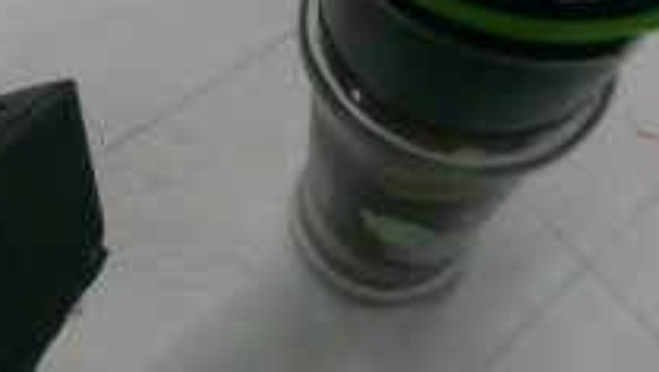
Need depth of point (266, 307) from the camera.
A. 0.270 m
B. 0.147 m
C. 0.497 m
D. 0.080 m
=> B.
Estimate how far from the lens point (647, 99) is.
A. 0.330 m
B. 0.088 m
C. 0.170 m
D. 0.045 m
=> C.
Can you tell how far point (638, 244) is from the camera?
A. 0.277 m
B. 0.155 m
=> B.
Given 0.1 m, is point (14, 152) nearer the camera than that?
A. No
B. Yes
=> B.
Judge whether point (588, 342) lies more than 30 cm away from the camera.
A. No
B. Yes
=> A.
